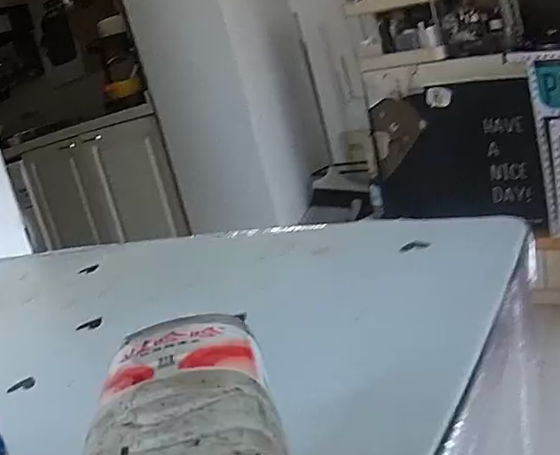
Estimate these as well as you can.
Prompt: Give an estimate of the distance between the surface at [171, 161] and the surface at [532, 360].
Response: 220.8 cm.

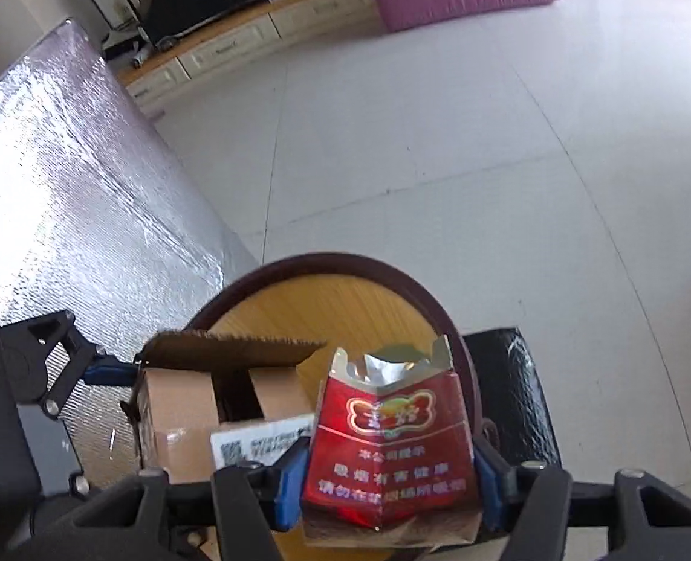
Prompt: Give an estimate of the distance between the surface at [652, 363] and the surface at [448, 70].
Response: 108.4 cm.

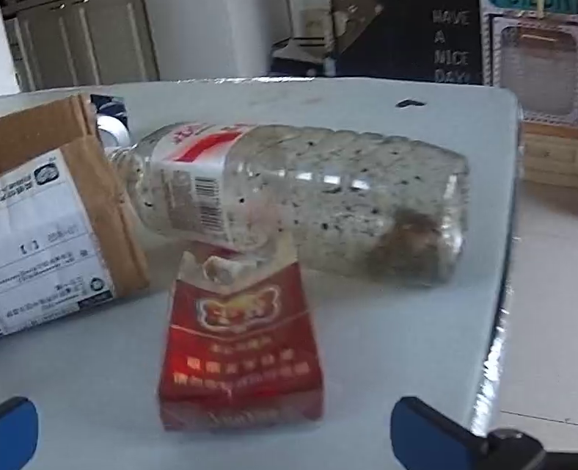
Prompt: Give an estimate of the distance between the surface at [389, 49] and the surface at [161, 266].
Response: 194.9 cm.

